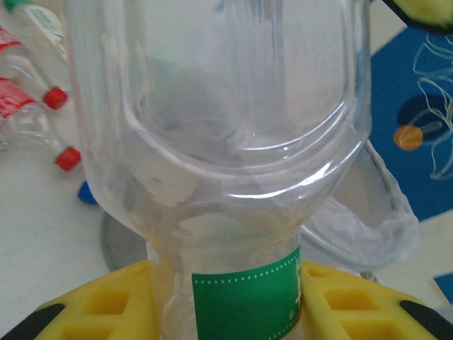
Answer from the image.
In a top-bottom mirrored copy of this photo, which side shows the bottle near x=25, y=125, right or left? Answer: left
Turning the camera which way, left or right, would fail to move the bottle near x=25, y=125 toward the centre of the frame? Answer: right
